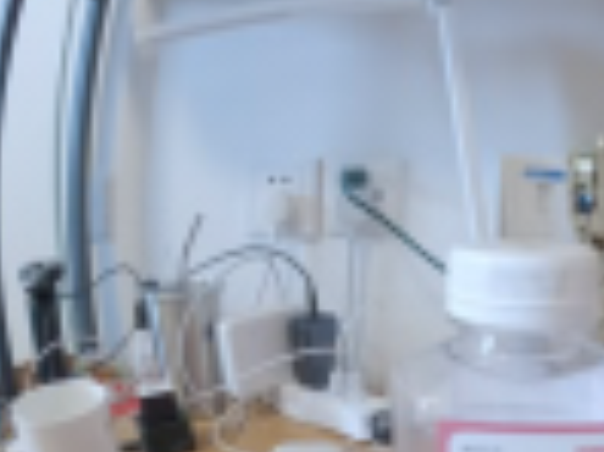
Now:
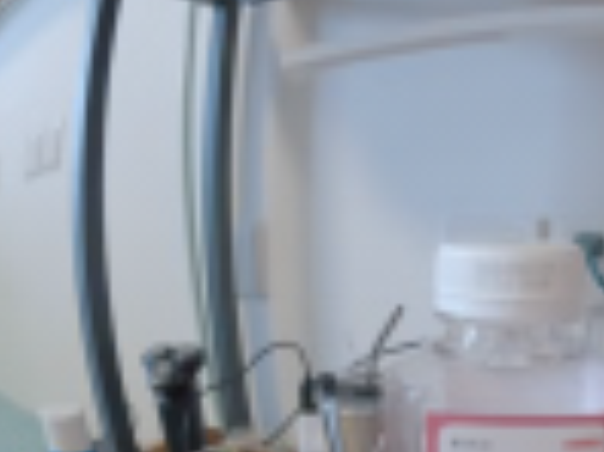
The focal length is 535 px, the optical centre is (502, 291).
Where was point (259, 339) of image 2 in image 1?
[105, 265]
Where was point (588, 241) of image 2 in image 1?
[351, 172]
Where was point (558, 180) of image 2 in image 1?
[332, 126]
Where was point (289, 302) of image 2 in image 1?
[129, 237]
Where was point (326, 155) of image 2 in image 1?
[162, 114]
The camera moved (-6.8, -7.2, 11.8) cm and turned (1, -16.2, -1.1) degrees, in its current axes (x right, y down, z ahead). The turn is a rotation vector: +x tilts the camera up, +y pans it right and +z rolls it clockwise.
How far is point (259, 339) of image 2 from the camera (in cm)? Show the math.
Same point in image 1: (105, 265)
Lens distortion: too large to triangulate
Depth ≈ 52.8 cm
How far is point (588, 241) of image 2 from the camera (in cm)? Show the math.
Same point in image 1: (351, 172)
Lens distortion: too large to triangulate
Depth ≈ 42.8 cm
